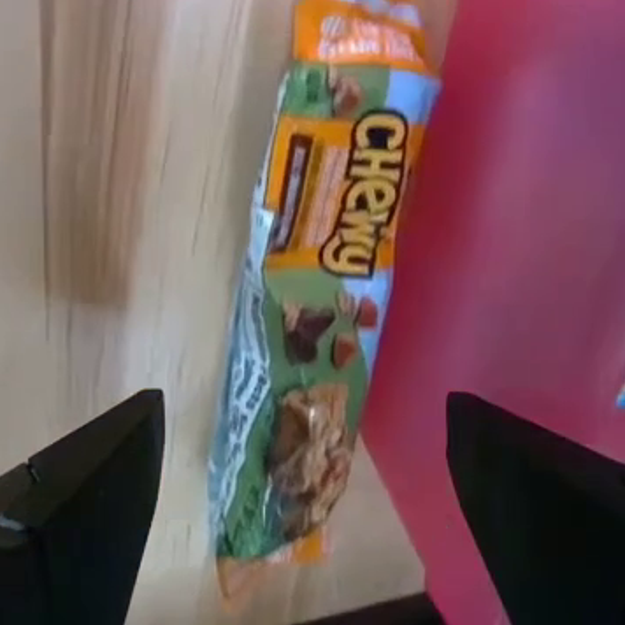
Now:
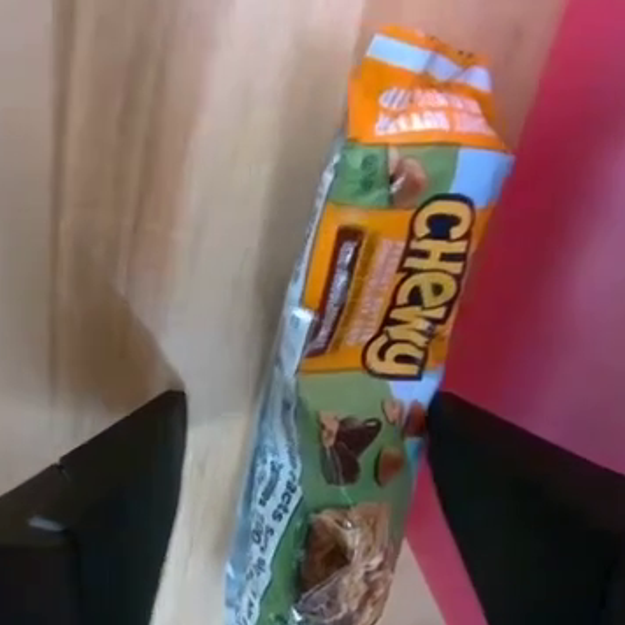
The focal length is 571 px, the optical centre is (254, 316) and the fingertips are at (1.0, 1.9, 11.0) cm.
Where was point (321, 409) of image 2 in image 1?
[284, 298]
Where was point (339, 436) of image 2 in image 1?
[300, 322]
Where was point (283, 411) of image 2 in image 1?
[253, 309]
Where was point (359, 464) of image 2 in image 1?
[316, 347]
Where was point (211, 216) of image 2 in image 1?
[178, 129]
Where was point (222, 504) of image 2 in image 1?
[203, 404]
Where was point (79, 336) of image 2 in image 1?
[67, 242]
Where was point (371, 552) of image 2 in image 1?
[329, 427]
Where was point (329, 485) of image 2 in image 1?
[292, 366]
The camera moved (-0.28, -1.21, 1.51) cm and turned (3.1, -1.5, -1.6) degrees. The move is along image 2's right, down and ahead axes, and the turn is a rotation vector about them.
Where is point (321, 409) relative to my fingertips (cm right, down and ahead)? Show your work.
Match in image 1: (284, 298)
Lens distortion: small
Without the rotation = (284, 298) rotated by (-3.1, 1.5, 1.6) degrees = (299, 330)
Disparity in y = 330 - 409 = -79 px
Pixels from centre = 330 - 316 = 14 px
Depth = (focal length · move down - pixels from centre · move ahead) / disparity = (571 · (-1.21) - 14 · 1.51) / (-79) = (-690.91 - 21.14) / (-79) = -712.05 / (-79) = 9.0 cm
Right of the camera = (x - centre x) · depth / focal length = (321 - 254) · 9.0 / 571 = 1.1 cm
Down from the camera = (y - centre y) · depth / focal length = (409 - 316) · 9.0 / 571 = 1.5 cm
From the fingertips = (right, down, depth) - fingertips = (1.1, 1.5, 9.0) - (1.0, 1.9, 11.0) = (0.1, -0.4, -2.0) cm
Between the fingers? maybe
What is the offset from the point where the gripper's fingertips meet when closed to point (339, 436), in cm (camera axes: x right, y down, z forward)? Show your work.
Match in image 1: (300, 322)
Lens distortion: small
Without the rotation = (300, 322) rotated by (-3.1, 1.5, 1.6) degrees = (315, 354)
Disparity in y = 354 - 436 = -82 px
Pixels from centre = 354 - 316 = 38 px
Depth = (focal length · move down - pixels from centre · move ahead) / disparity = (571 · (-1.21) - 38 · 1.51) / (-82) = (-690.91 - 57.38) / (-82) = -748.29 / (-82) = 9.1 cm
Right of the camera = (x - centre x) · depth / focal length = (339 - 254) · 9.1 / 571 = 1.4 cm
Down from the camera = (y - centre y) · depth / focal length = (436 - 316) · 9.1 / 571 = 1.9 cm
From the fingertips = (right, down, depth) - fingertips = (1.4, 1.9, 9.1) - (1.0, 1.9, 11.0) = (0.4, 0.0, -1.9) cm
Between the fingers? yes
